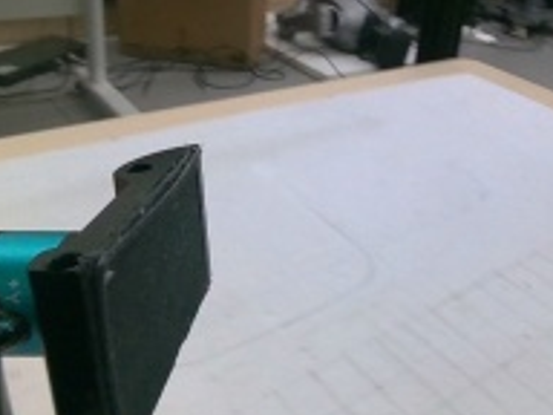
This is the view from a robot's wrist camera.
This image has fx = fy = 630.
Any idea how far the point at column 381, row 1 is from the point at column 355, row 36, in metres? approx. 0.82 m
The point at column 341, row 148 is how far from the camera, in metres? approx. 0.49 m
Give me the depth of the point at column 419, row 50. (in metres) approx. 1.50 m
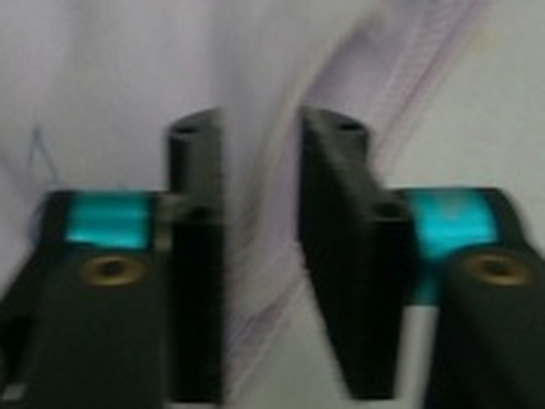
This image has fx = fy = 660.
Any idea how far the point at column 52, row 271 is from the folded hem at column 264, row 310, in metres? approx. 0.05 m
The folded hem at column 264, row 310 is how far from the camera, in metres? approx. 0.12 m
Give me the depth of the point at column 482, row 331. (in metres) approx. 0.07 m
